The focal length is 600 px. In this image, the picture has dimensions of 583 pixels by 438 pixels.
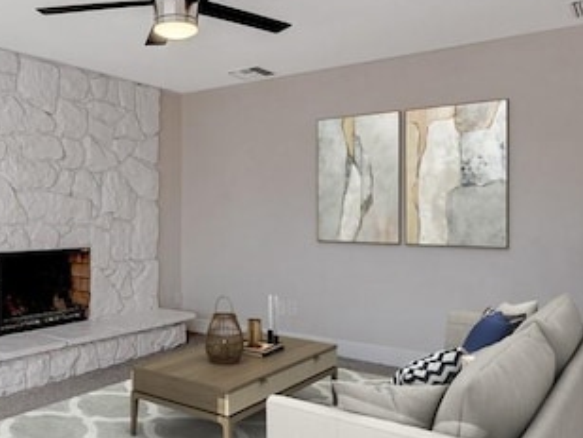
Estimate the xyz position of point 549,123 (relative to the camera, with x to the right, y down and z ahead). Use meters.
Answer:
(1.80, -0.68, 4.71)

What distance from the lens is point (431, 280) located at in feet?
16.9

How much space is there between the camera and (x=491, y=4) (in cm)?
407

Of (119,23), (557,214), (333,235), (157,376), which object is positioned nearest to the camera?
(157,376)

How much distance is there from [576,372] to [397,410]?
0.95 metres

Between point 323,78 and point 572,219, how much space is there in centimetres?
231

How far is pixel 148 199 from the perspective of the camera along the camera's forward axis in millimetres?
5979

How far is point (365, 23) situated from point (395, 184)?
4.80 feet

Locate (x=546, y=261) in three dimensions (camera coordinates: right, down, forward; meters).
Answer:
(1.79, 0.31, 4.74)

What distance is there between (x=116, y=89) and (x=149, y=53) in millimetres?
931

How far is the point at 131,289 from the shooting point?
578 centimetres

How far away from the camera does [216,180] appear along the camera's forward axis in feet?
20.6

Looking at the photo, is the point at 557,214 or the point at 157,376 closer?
the point at 157,376

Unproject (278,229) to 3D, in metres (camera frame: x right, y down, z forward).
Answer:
(-0.15, 0.10, 5.89)

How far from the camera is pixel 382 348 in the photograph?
5336 millimetres

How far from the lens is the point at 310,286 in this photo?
5.70m

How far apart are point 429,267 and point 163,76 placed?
2.93 metres

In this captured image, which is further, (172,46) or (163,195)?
(163,195)

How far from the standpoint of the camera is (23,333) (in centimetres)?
459

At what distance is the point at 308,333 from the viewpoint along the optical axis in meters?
5.70

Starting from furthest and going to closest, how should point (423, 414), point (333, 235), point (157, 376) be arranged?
point (333, 235)
point (157, 376)
point (423, 414)

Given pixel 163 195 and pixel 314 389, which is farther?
pixel 163 195

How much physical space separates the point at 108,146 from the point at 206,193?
1254mm
